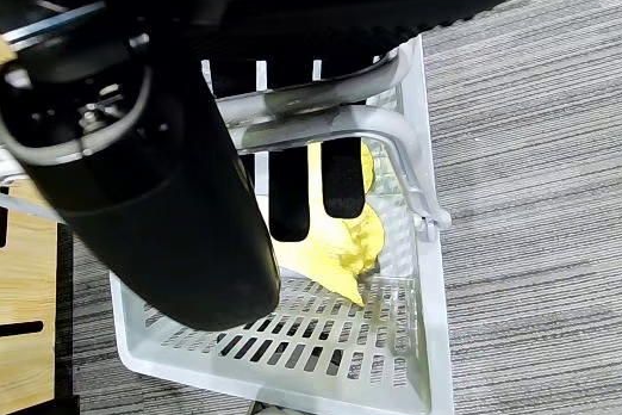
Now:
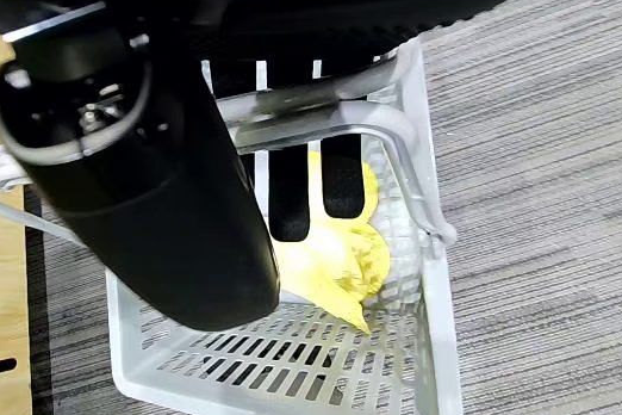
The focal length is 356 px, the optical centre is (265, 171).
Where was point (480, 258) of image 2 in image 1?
[498, 264]
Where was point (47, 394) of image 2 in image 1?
[67, 358]
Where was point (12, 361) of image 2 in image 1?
[39, 324]
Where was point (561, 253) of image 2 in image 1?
[581, 266]
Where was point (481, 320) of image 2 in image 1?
[494, 325]
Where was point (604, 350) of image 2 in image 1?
[616, 364]
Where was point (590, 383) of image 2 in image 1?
[598, 395]
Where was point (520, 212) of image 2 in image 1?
[542, 223]
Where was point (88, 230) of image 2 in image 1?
on the gripper
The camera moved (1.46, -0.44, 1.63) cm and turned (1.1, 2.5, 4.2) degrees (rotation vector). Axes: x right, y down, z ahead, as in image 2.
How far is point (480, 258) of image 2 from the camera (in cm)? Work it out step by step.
In image 1: (498, 264)
Lens distortion: small
With the camera's turn undone = (498, 264) rotated by (-1.1, -2.5, -4.2) degrees = (484, 252)
Parallax in y = 252 - 258 = -6 px, too small to triangulate
Estimated depth ≈ 53.5 cm
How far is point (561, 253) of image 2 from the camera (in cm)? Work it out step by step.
In image 1: (581, 266)
Lens distortion: small
With the camera's turn undone = (581, 266) rotated by (-1.1, -2.5, -4.2) degrees = (562, 248)
Parallax in y = 248 - 253 = -5 px, too small to triangulate
Estimated depth ≈ 51.1 cm
